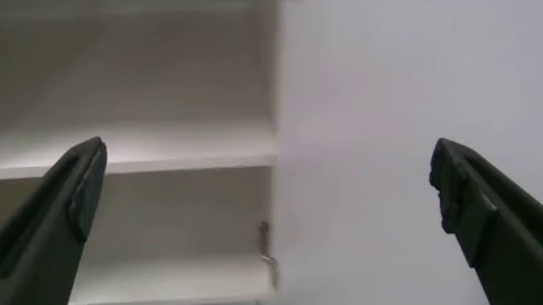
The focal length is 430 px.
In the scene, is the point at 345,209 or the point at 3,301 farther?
the point at 345,209

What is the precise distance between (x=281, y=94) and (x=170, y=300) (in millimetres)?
387

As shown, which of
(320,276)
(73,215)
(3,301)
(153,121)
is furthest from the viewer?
(153,121)

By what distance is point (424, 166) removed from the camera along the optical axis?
0.212 metres

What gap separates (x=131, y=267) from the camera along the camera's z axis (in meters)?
0.678

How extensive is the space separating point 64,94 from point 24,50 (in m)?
0.160

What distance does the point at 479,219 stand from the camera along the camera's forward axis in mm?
99

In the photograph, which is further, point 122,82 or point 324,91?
point 122,82

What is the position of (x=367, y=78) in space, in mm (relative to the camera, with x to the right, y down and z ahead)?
(56, -44, 258)

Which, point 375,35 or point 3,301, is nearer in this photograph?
point 3,301

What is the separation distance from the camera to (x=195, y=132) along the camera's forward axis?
1.711 feet

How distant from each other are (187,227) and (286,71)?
1.356ft

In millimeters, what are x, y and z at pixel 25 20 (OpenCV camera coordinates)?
(-444, -240, 737)

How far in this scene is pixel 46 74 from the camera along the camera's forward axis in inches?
24.23

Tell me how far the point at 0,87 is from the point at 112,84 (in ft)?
0.544

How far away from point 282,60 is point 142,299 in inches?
17.28

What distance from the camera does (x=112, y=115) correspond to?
541 mm

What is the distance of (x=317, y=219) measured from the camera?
1.318 ft

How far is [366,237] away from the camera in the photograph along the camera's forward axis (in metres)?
0.297

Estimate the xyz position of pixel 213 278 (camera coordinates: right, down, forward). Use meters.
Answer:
(-0.094, 0.203, 0.673)

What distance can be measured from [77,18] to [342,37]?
627 millimetres

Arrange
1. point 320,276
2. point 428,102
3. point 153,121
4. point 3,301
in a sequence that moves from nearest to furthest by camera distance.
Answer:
point 3,301 < point 428,102 < point 320,276 < point 153,121

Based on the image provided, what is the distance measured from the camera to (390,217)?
258 millimetres
